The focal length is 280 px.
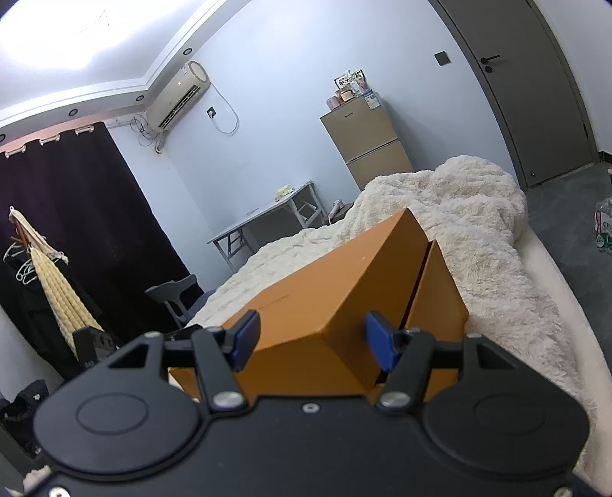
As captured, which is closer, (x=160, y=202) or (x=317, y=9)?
(x=317, y=9)

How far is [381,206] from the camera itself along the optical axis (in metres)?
0.71

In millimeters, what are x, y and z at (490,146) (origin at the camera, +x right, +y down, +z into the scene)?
(1262, -733, 1641)

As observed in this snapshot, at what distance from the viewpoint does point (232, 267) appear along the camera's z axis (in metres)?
2.60

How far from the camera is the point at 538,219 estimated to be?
1.33m

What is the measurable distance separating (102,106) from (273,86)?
167.4cm

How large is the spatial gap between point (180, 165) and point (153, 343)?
3.12m

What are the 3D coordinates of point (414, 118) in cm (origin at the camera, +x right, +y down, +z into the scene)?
(71.5, -93.2, 177.2)

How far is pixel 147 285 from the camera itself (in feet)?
6.80

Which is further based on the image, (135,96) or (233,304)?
(135,96)

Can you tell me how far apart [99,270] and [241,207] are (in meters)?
1.46

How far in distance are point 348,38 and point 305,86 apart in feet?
1.71

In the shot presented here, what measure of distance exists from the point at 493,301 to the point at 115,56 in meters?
2.87

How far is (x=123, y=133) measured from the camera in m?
2.30

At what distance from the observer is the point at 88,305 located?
4.402 ft

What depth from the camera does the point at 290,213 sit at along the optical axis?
2.18 meters

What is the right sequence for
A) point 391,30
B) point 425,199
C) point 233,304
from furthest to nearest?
point 391,30
point 233,304
point 425,199

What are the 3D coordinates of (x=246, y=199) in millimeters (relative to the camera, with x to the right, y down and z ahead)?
(-621, -477, 2604)

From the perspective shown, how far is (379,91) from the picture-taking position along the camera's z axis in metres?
1.77

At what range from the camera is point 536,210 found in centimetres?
142.1

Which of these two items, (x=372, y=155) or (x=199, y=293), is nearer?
(x=372, y=155)

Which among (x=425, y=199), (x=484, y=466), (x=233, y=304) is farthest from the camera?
(x=233, y=304)

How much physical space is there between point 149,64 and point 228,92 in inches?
37.53
